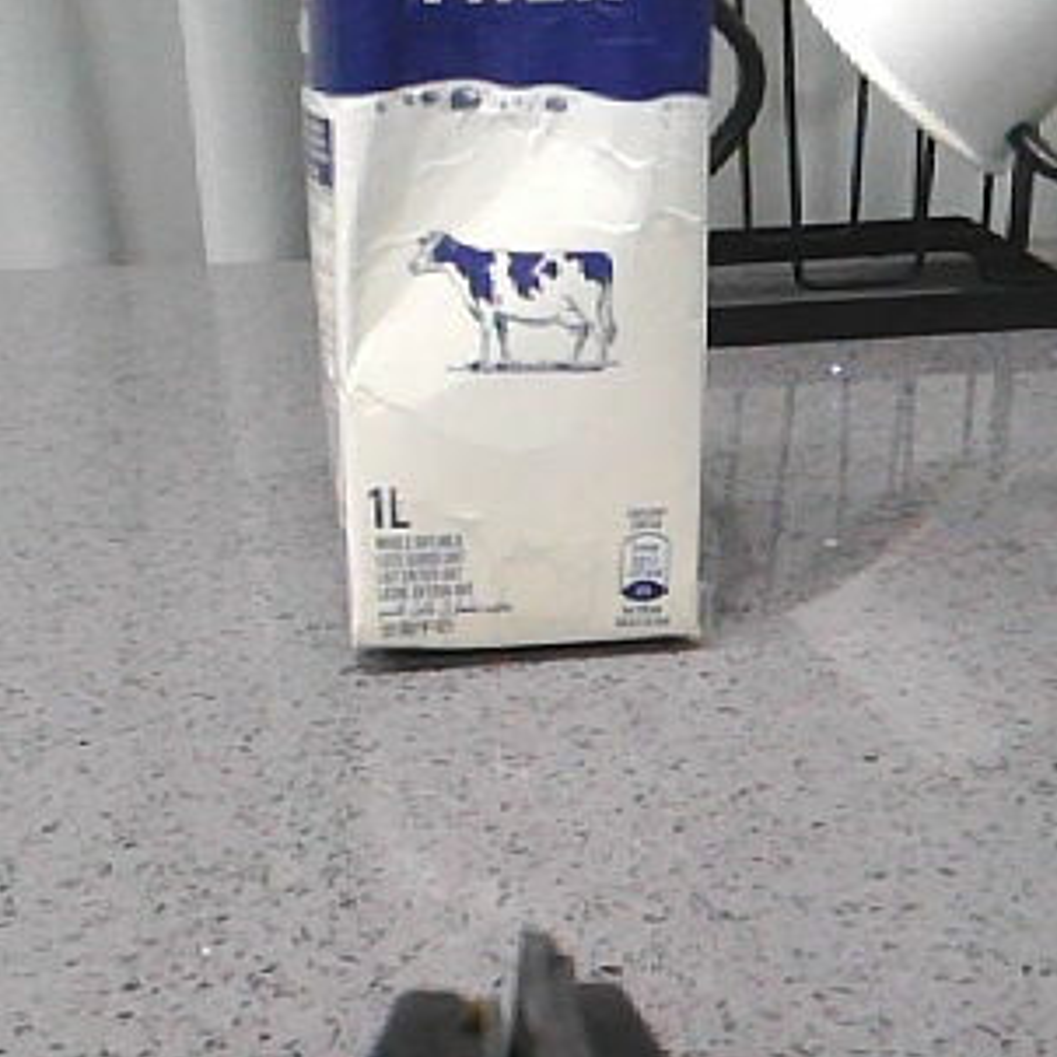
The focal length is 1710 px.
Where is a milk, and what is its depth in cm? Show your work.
Location: (505, 96)
Edges: (320, 294), (701, 294)
Apparent size = 701 - 320 = 381 px
Actual size ~ 7.2 cm
Distance = focal length * actual size / apparent size = 1710 * 7.2 / 381 = 32.3 cm
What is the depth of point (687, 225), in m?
0.322
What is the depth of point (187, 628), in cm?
38.5
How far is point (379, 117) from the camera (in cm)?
31.0
